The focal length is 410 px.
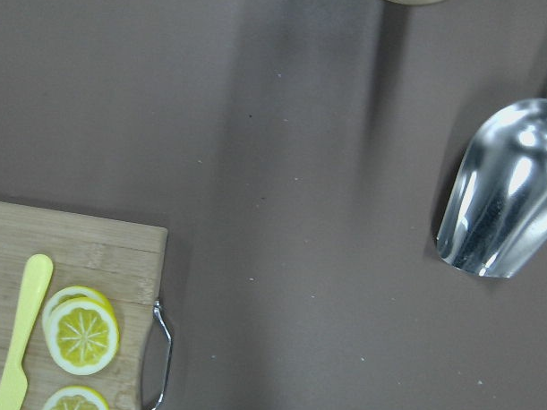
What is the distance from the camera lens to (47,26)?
14.52 inches

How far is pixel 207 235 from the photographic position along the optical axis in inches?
14.35

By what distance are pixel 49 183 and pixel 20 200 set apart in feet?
0.100

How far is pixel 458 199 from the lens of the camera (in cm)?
33.8

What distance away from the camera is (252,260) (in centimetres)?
36.4

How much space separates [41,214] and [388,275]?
301 mm

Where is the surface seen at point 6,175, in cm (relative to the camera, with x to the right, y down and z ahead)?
(-23.8, -2.6, 36.9)

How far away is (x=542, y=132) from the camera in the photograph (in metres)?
0.324

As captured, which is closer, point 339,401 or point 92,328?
point 92,328

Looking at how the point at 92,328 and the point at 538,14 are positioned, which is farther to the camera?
the point at 538,14

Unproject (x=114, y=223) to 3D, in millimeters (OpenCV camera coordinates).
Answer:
(-134, 15, 350)

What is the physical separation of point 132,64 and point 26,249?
0.184 metres

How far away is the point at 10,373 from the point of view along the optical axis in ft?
1.121

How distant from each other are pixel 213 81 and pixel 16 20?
0.611 feet

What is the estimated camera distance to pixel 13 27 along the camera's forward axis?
369 mm

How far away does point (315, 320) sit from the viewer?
0.362m

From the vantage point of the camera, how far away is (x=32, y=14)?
36.9 centimetres

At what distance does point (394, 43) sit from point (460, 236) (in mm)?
176

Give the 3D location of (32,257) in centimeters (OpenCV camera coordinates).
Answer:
(-20.0, 4.4, 34.4)

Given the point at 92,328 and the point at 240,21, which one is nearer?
the point at 92,328

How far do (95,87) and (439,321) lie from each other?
36.6 cm
